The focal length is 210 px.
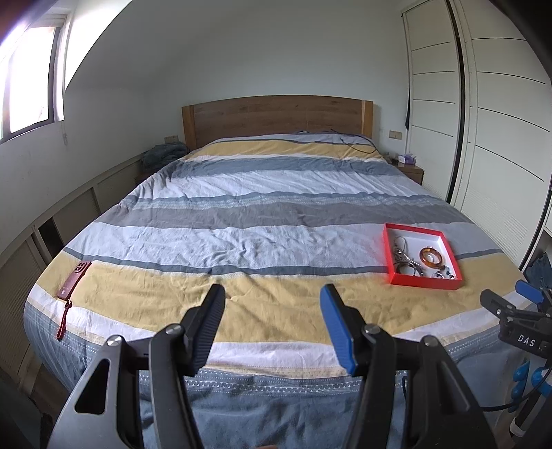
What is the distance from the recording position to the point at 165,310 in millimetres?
374

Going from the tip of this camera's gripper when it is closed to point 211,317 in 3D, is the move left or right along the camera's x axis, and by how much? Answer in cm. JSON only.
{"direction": "left", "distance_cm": 2.9}

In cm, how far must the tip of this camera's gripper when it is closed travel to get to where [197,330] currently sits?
6.3

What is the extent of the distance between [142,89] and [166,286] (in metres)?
2.217

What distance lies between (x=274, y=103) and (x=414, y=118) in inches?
57.85

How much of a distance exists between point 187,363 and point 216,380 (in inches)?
9.71

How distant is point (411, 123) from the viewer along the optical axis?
5.581 ft

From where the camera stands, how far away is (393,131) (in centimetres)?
181.3

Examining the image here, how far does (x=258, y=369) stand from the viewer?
272 mm

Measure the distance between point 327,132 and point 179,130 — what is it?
4.815ft

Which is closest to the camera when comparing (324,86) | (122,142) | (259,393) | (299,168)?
(259,393)

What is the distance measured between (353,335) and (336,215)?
25.29 inches

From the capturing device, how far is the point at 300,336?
33.1 centimetres

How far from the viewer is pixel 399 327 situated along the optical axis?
1.060ft

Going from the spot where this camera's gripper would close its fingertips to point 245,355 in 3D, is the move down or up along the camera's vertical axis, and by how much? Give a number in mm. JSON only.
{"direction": "down", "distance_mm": 161}

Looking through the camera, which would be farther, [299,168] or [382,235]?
[299,168]

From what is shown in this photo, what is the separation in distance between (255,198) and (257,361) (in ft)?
2.048

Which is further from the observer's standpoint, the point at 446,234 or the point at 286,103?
the point at 286,103

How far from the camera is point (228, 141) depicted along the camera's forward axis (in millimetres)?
1586

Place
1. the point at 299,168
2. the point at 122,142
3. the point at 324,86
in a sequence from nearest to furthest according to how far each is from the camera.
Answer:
1. the point at 299,168
2. the point at 122,142
3. the point at 324,86

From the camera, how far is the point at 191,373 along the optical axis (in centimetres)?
6.2

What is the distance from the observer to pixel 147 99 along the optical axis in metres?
1.608

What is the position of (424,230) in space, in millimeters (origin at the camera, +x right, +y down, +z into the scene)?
(458, -6, 524)

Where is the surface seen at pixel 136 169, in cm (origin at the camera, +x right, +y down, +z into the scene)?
(-131.7, -61.3, 167.6)

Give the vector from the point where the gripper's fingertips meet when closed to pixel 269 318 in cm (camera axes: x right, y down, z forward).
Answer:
(-0.6, 12.0, 23.3)

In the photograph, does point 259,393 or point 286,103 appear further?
point 286,103

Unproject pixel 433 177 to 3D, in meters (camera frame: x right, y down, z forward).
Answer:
(1.485, -0.515, 1.504)
